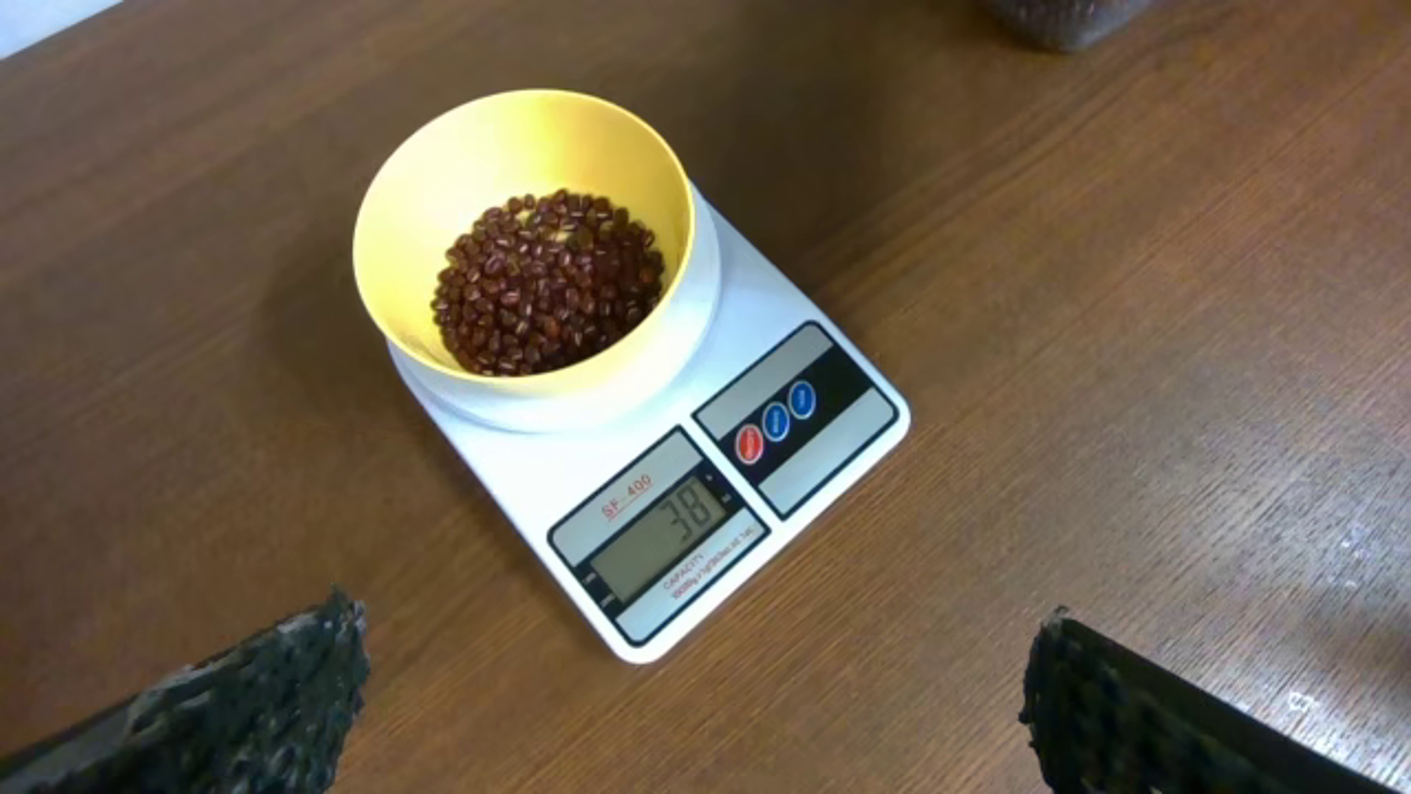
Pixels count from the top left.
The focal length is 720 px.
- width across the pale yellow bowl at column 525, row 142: 0.117 m
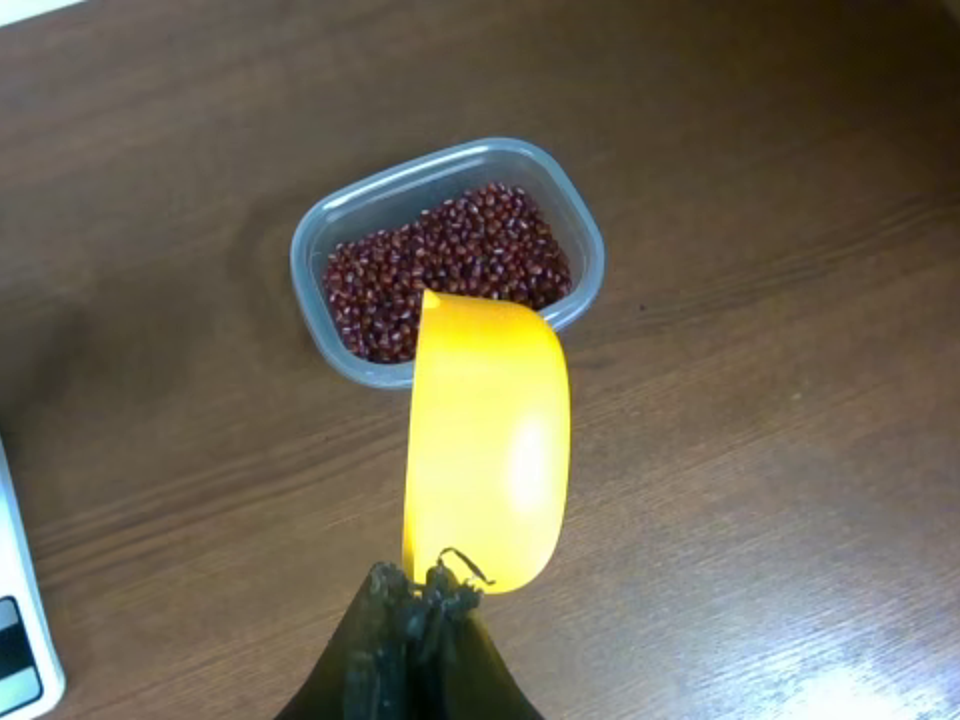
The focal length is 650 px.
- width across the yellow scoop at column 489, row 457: 0.026 m
